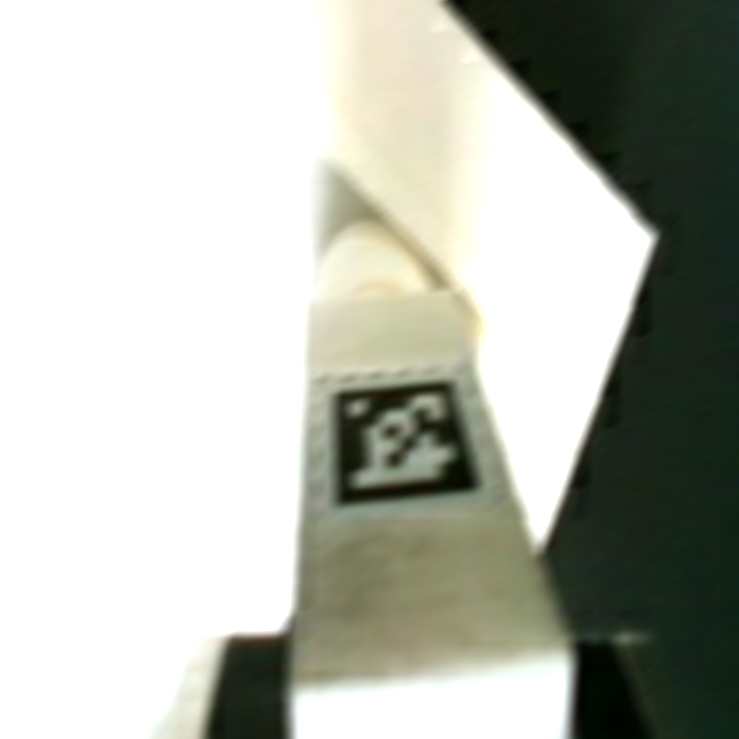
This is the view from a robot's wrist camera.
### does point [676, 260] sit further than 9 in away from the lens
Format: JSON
{"estimate": false}

